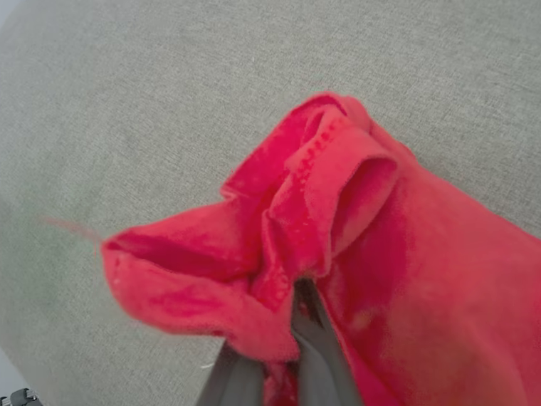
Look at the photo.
<question>Guess how far the spot at (468,181) is from the lens. A rough figure will do.</question>
<answer>approximately 7 inches</answer>
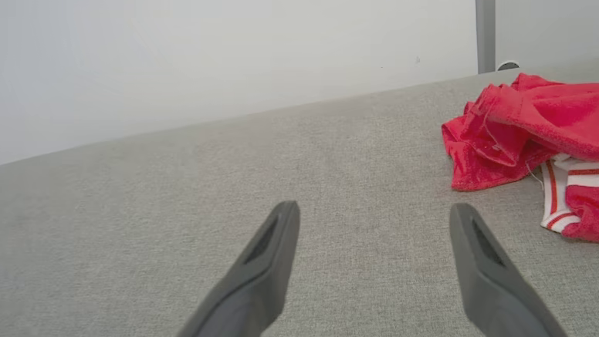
<question>Guess how far the spot at (150,115) is from the lens. A rough figure will do.</question>
<answer>approximately 32 inches</answer>
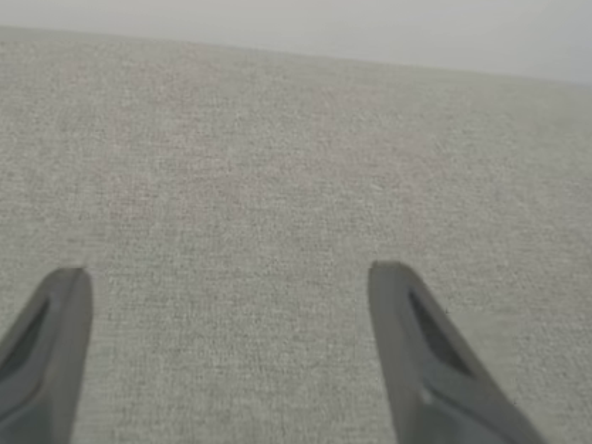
<question>Guess how far the spot at (97,53) is from the lens. A rough figure will do.</question>
<answer>approximately 15 inches</answer>
